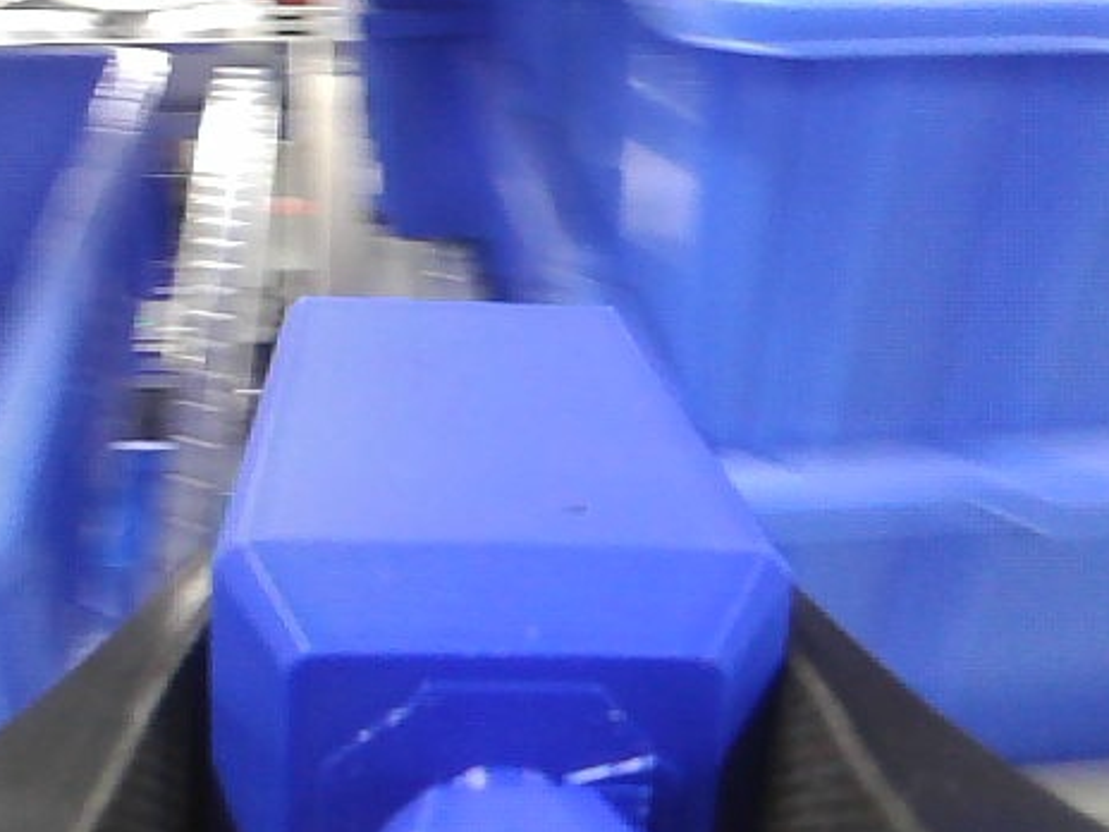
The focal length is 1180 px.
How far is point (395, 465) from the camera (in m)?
0.10
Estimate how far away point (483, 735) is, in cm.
8.4
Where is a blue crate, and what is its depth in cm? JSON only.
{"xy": [493, 567], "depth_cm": 8.9}
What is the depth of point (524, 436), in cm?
11.0
